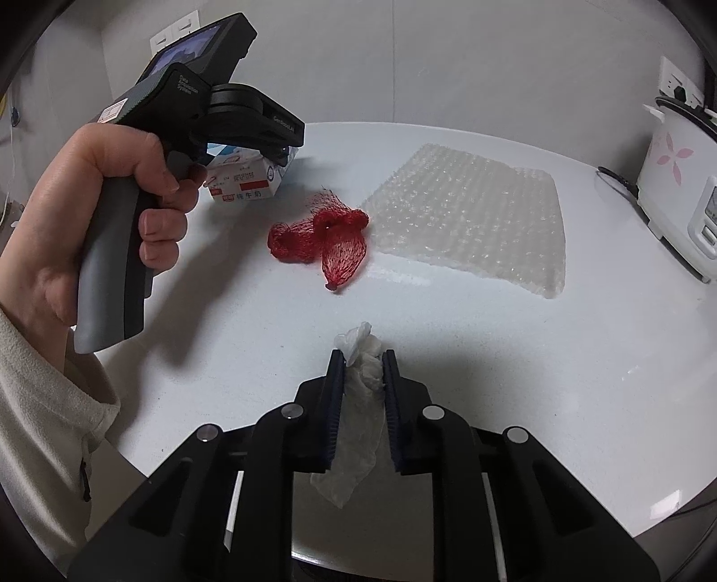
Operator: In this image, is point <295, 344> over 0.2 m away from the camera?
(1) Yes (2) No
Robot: 2
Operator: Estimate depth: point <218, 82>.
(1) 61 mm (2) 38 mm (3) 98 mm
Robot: 3
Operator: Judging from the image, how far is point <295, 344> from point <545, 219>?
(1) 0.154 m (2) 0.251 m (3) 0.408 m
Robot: 2
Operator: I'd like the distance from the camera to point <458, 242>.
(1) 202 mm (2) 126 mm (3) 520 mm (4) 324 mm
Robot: 1
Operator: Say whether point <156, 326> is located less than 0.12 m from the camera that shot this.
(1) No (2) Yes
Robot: 1
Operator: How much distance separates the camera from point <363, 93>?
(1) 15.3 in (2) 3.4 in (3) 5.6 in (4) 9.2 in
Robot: 1
